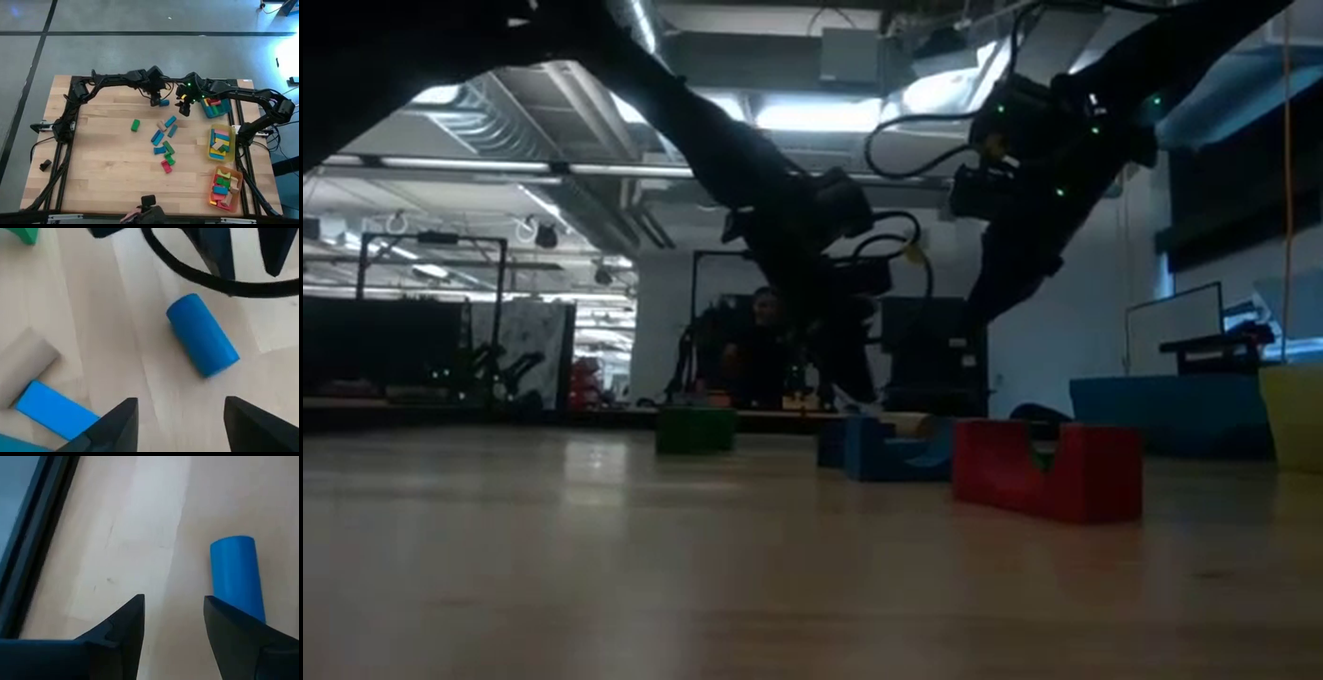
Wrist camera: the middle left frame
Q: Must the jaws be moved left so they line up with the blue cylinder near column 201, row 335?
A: No.
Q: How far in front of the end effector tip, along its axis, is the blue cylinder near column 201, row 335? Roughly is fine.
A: 10 cm ahead.
